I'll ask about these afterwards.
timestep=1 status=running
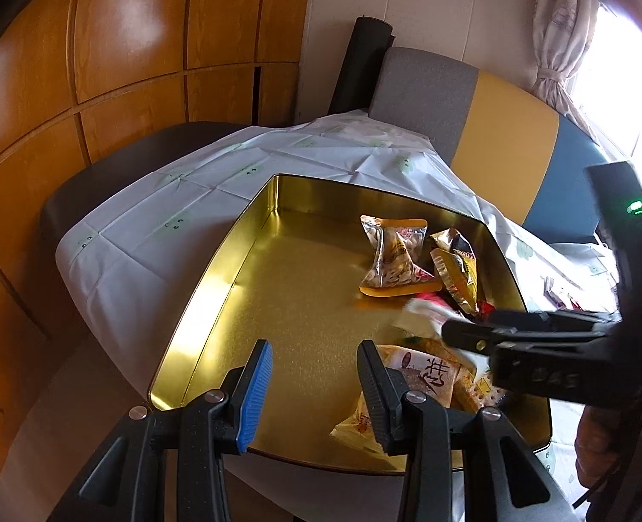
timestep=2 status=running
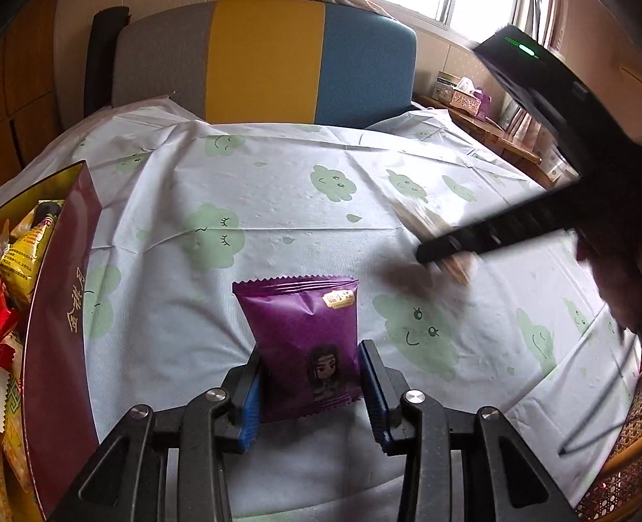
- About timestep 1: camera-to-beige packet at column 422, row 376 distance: 15.5cm
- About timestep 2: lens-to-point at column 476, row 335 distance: 15.1cm
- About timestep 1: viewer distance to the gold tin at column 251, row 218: 25.5cm
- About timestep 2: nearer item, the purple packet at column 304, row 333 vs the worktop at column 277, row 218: the purple packet
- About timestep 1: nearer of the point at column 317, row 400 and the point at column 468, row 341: the point at column 468, row 341
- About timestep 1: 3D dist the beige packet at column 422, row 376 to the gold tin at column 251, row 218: 20.9cm
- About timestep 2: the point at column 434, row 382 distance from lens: 12.2cm
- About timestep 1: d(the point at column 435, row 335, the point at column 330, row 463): 11.7cm
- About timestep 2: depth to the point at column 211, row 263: 15.1cm
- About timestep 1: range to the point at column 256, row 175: 39.8cm
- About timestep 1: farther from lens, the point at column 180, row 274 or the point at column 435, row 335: the point at column 180, row 274
